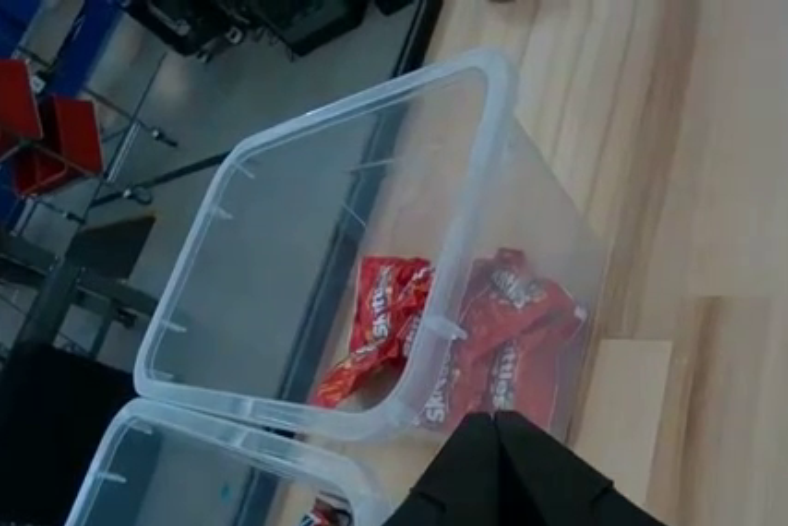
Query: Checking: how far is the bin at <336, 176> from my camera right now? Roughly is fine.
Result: 44 cm
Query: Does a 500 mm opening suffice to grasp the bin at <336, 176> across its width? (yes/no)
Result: yes
